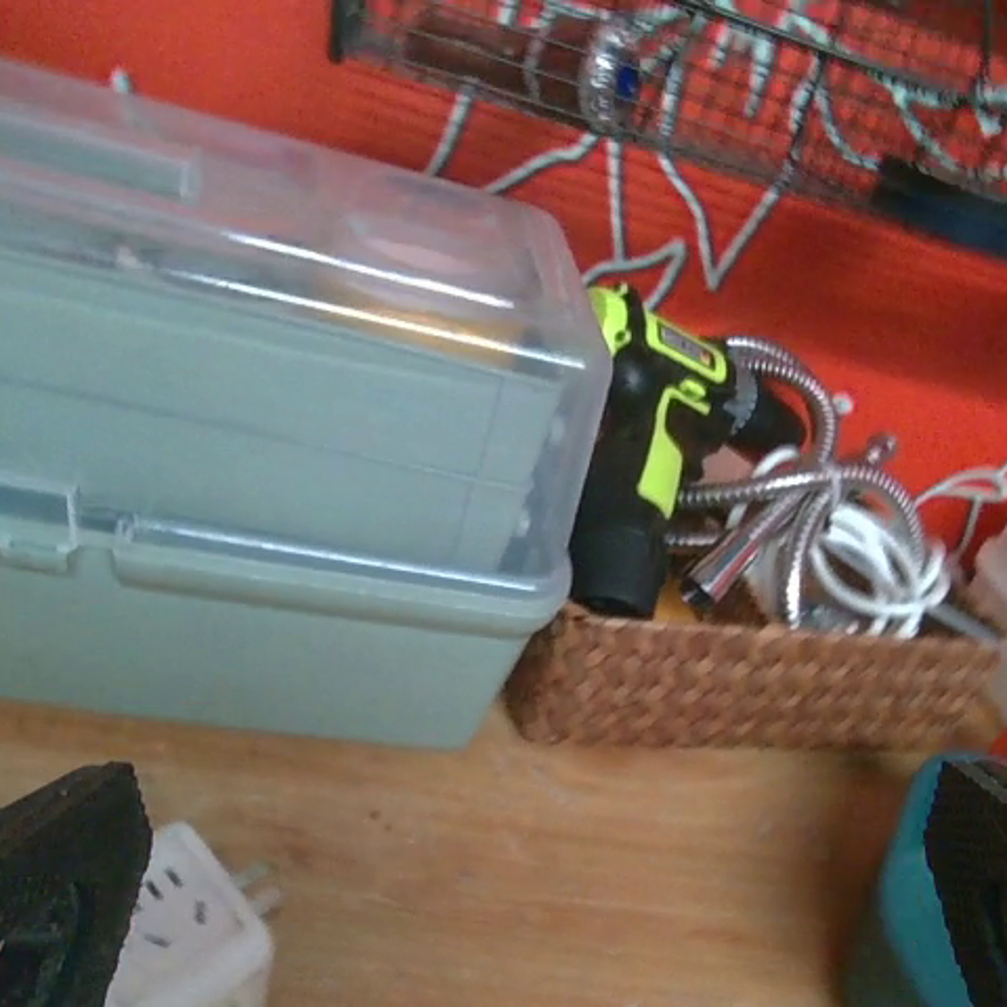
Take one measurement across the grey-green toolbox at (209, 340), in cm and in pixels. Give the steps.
True size ≈ 26.0 cm
Opposite edges: (163, 715), (236, 124)
Size in the image = sqrt((236 - 163)^2 + (715 - 124)^2) = 595 px
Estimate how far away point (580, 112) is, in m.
0.33
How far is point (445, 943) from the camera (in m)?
0.31
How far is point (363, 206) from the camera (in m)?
0.33
